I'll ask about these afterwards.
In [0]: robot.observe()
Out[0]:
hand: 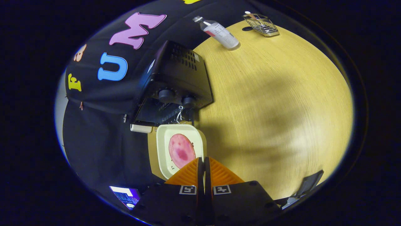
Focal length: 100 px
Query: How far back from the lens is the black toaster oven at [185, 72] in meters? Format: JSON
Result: {"estimate_m": 0.228}
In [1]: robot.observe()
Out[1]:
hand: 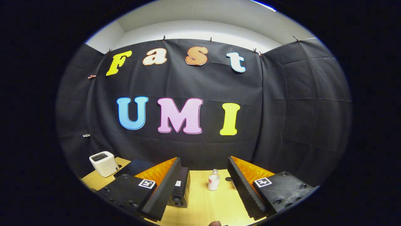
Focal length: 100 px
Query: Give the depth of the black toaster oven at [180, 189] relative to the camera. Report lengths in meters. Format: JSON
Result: {"estimate_m": 0.282}
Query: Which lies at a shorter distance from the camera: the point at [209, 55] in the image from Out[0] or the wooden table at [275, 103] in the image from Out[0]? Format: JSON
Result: {"estimate": "wooden table at [275, 103] in the image from Out[0]"}
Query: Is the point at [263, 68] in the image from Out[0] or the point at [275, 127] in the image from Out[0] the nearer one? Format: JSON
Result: {"estimate": "point at [275, 127] in the image from Out[0]"}
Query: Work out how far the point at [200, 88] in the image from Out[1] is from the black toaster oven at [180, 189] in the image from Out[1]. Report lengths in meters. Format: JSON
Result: {"estimate_m": 0.776}
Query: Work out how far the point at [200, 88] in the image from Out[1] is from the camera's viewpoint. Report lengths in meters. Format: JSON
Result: {"estimate_m": 0.802}
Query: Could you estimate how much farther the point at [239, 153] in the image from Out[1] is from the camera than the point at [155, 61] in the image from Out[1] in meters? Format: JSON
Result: {"estimate_m": 0.199}
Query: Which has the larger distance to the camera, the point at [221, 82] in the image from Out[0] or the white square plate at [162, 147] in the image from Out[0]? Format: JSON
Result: {"estimate": "point at [221, 82] in the image from Out[0]"}
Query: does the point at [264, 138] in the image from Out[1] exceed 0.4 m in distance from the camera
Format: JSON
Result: {"estimate": true}
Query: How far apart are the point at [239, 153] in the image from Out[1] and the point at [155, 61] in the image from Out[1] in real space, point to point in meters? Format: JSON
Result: {"estimate_m": 1.259}
